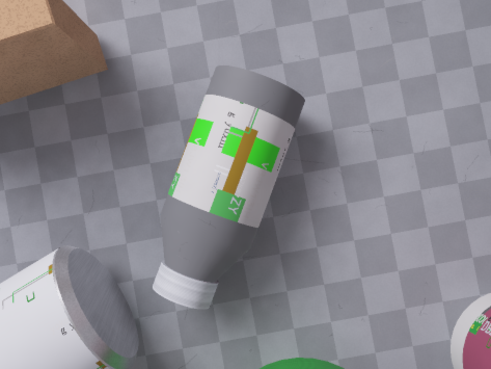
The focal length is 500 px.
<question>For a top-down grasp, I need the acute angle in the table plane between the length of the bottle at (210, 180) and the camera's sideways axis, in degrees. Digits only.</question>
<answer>69</answer>
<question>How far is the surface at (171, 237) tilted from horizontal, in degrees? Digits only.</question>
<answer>47</answer>
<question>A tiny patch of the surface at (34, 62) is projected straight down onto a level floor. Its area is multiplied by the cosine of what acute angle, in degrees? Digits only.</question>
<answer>90</answer>
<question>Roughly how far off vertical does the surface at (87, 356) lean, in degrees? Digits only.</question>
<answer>64</answer>
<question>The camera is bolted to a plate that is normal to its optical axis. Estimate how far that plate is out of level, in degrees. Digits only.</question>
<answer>0</answer>
